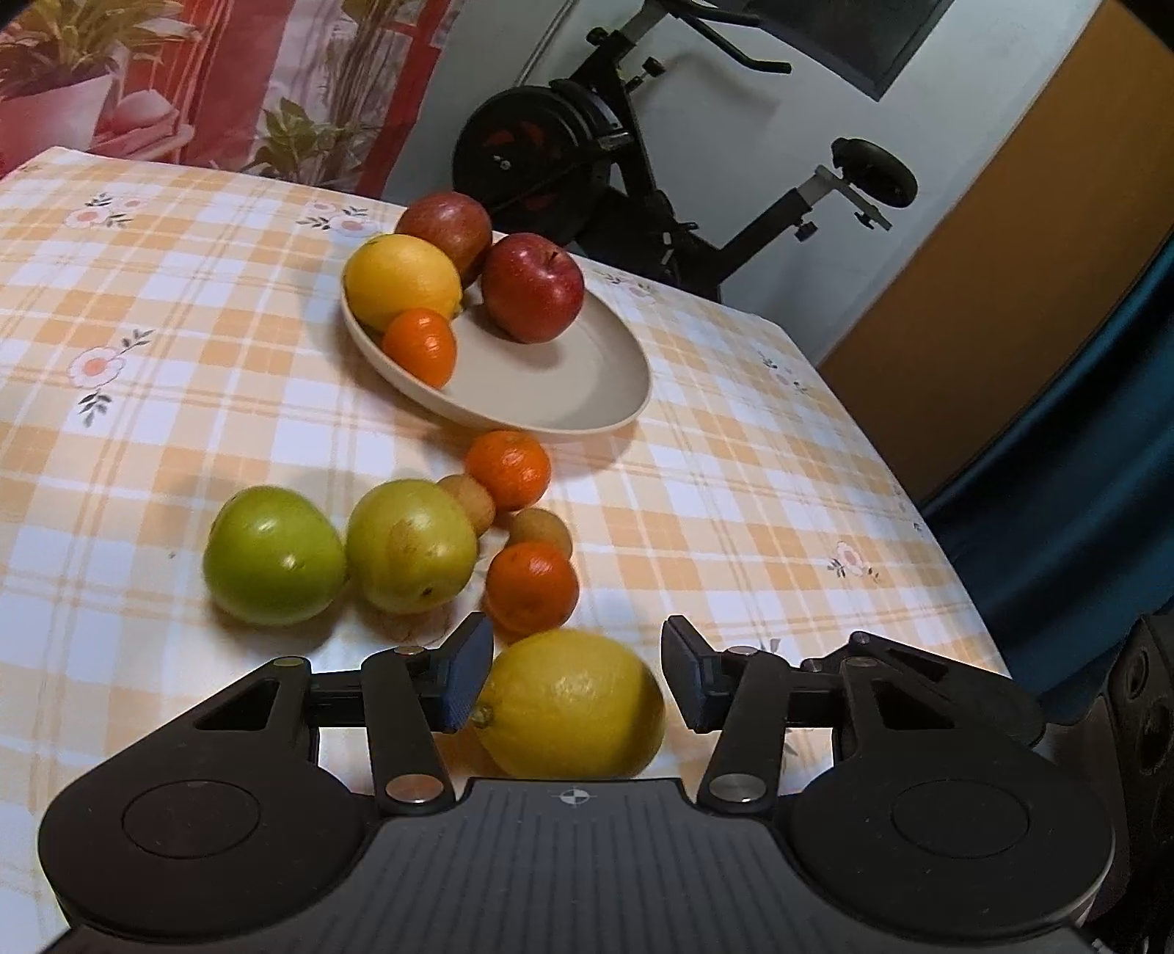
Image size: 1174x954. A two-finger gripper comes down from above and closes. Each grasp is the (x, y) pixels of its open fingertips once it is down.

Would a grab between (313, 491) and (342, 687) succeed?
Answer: Yes

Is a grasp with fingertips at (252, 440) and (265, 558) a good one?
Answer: No

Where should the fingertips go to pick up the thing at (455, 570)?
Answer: [[329, 484], [343, 688]]

